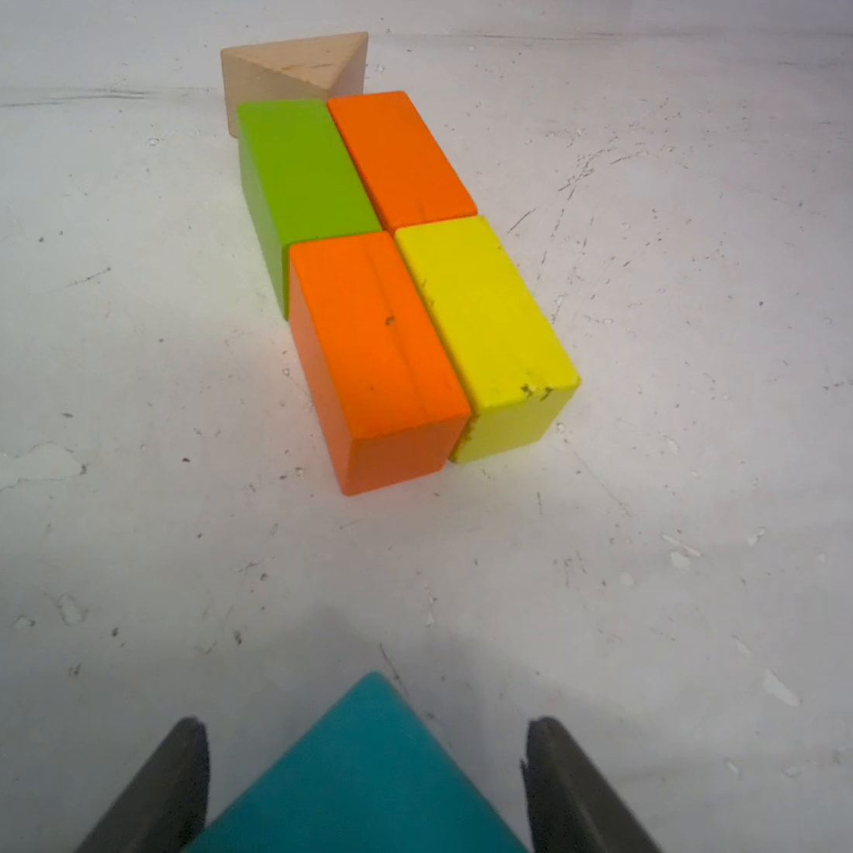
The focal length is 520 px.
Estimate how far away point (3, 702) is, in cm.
11.1
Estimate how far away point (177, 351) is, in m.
0.16
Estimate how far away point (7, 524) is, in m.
0.13
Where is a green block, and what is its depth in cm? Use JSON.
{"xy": [299, 178], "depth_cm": 15.4}
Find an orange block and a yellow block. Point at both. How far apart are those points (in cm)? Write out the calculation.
Orange block: at (417, 190), depth: about 15.8 cm
Yellow block: at (510, 358), depth: about 13.3 cm
Offset in the image plane: about 5.6 cm
Depth offset = 15.8 - 13.3 = 2.5 cm
Straight-line distance = sqrt(offset in the image plane^2 + depth offset^2) = sqrt(5.6^2 + 2.5^2) = 6.1 cm
